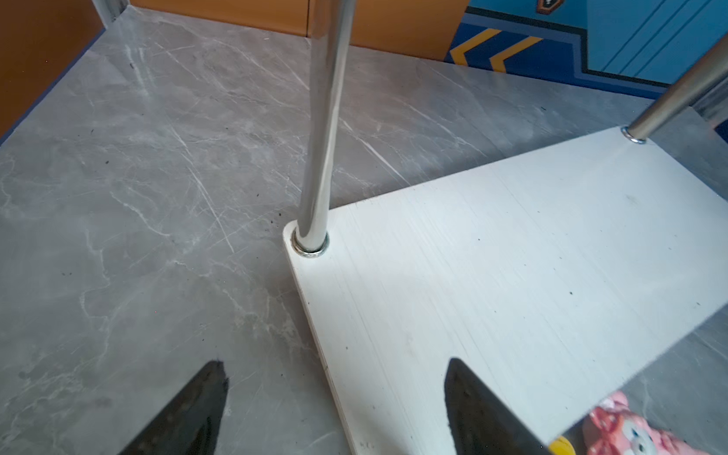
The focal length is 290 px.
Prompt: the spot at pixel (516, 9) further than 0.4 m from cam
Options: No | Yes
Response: Yes

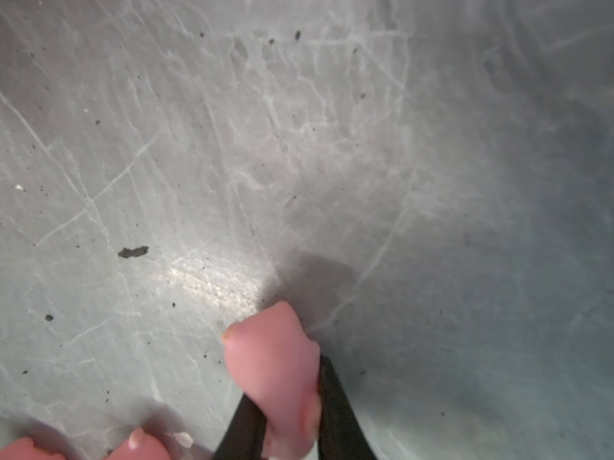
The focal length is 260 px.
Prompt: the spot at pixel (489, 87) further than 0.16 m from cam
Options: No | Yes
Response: No

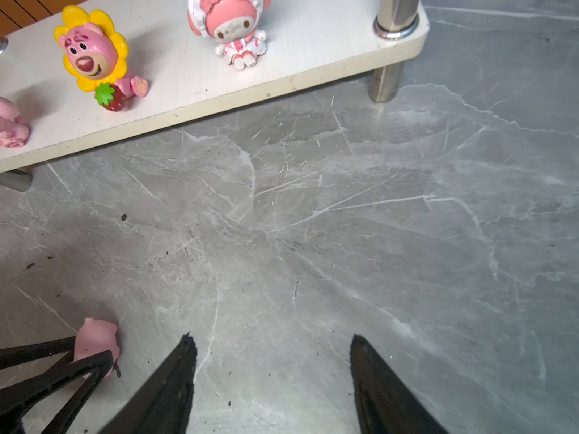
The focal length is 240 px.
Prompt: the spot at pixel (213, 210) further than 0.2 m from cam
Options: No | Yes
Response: Yes

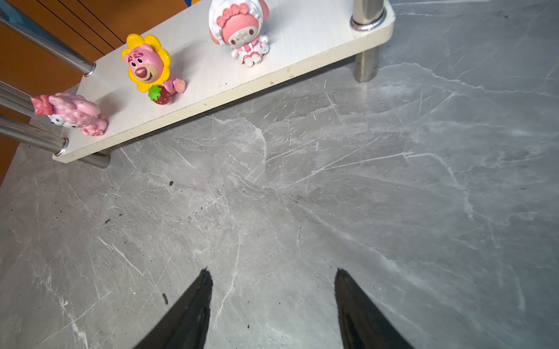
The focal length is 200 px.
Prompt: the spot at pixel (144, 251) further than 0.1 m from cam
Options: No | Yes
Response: Yes

